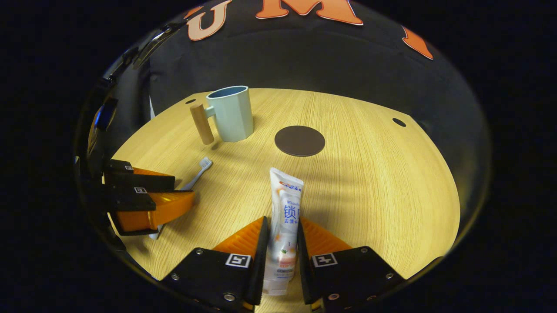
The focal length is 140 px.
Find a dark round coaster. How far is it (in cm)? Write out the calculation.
Pixel: (299, 140)
Endpoints: (274, 141), (325, 141)
Apparent span = 325 - 274 = 51 px
Real span ~ 8.9 cm
Depth = focal length * real span / apparent span = 140 * 8.9 / 51 = 24.4 cm
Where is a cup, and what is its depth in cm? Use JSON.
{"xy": [233, 113], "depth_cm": 19.9}
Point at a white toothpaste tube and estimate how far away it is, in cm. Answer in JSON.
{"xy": [286, 204], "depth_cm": 12.6}
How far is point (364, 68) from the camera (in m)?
0.30
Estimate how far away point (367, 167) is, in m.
0.19
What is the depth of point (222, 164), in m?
0.20
